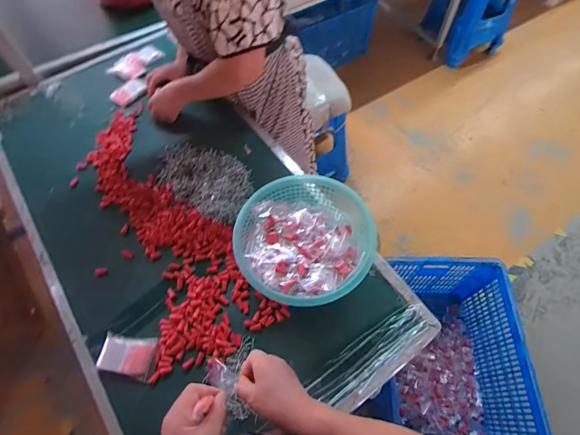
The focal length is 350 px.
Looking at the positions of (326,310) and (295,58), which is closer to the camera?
(326,310)

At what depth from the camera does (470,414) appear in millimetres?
1266

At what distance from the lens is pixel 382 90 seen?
2.64 metres

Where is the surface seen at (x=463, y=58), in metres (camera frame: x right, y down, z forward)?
(1.086, -0.995, 2.171)

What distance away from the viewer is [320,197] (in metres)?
0.81

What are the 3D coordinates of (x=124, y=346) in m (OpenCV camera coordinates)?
(-0.318, 0.248, 0.694)

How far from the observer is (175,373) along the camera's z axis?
0.67m

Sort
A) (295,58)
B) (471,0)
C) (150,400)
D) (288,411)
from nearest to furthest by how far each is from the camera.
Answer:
(288,411) → (150,400) → (295,58) → (471,0)

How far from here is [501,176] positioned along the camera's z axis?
1668mm

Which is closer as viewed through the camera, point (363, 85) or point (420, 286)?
point (420, 286)

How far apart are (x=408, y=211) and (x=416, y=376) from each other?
2.475 feet

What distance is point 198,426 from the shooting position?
0.44 m

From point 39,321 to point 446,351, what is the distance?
5.311 ft

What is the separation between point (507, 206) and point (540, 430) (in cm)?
100.5

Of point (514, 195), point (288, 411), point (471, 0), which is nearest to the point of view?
point (288, 411)

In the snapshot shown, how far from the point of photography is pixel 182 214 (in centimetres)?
80.9

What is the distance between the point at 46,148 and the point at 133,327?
579 mm

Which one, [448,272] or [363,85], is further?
[363,85]

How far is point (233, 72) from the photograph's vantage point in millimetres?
813

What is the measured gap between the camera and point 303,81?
3.396 feet

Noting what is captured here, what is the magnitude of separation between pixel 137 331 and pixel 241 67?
603mm

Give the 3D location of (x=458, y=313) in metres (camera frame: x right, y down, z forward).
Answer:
(0.690, 0.392, 1.417)

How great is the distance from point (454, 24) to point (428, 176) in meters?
0.98
